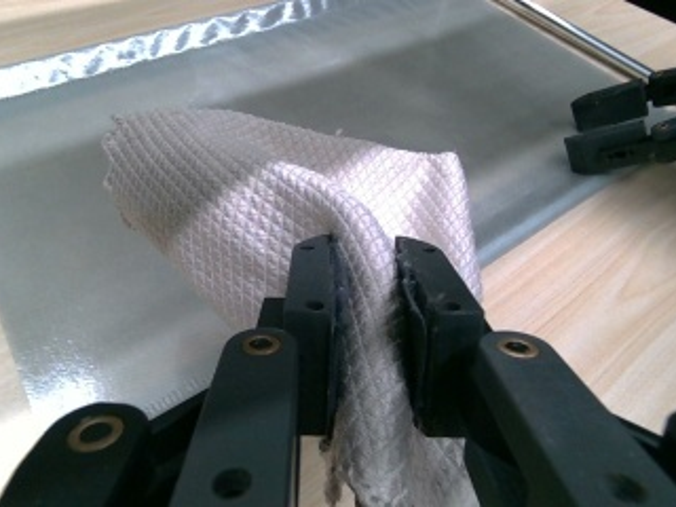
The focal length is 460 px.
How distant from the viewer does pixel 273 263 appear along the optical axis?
0.374ft

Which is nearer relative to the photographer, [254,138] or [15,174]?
[254,138]

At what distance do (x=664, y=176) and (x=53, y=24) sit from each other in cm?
44.0

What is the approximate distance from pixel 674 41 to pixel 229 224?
19.07 inches

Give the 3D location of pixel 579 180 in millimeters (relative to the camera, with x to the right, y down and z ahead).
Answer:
(148, -45, 284)

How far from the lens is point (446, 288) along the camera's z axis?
0.084 metres

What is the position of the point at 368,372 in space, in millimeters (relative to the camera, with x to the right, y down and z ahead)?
(6, 22, 86)

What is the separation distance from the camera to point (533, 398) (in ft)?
0.200

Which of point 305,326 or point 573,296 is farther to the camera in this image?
point 573,296

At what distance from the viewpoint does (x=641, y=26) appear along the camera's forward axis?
43.2 centimetres

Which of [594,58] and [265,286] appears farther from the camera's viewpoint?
[594,58]

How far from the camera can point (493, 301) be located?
222 mm

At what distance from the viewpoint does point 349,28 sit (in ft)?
1.223

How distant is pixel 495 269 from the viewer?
0.234 m

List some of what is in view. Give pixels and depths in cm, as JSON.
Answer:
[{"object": "silver mat", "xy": [68, 275], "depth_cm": 20.5}, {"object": "cloth", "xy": [279, 199], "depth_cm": 12.0}]

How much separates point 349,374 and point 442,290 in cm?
2.3

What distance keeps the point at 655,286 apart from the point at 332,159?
19.4 cm

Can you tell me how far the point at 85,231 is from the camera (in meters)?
0.221
